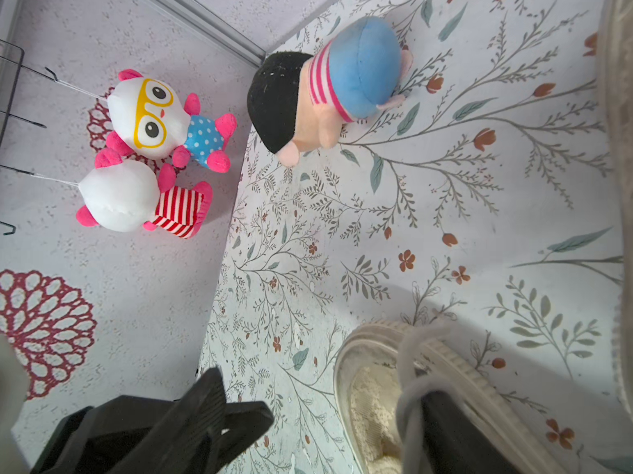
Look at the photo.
<question>Is the shoelace located at (x=410, y=398) or the point at (x=279, y=90) the nearer one? Tell me briefly.</question>
<answer>The shoelace located at (x=410, y=398).</answer>
<question>Taking depth into account, what's the distance between the point at (x=449, y=329) and the shoelace located at (x=410, y=398), in cm? Tell me briefly.</question>
<answer>~11.9 cm</answer>
<question>Along the viewing direction, how far away is the point at (x=583, y=283), in cm? Tell me briefly.</question>
<answer>Roughly 15.4 cm from the viewpoint.</answer>
<question>Length of the straight line joining the point at (x=196, y=149) and the point at (x=583, y=283), in cm? Tell me briefly.</question>
<answer>About 54.0 cm, straight-line.</answer>
<question>I want to know how far the point at (x=449, y=329) is from the camera. [cm] Tell me briefly.</question>
<answer>Looks like 19.6 cm.</answer>
<question>From this vantage point, how far off is the point at (x=305, y=21), in cm? Answer in a sentence.</question>
<answer>It's roughly 46.9 cm from the lens.</answer>
<question>I'm trying to tell which is farther from the camera, the point at (x=196, y=149) or the point at (x=460, y=282). Answer in a sentence.</question>
<answer>The point at (x=196, y=149) is more distant.</answer>
<question>distance from camera to the point at (x=189, y=340), in cm? Tell me briefly.</question>
<answer>61.7 cm or so.</answer>
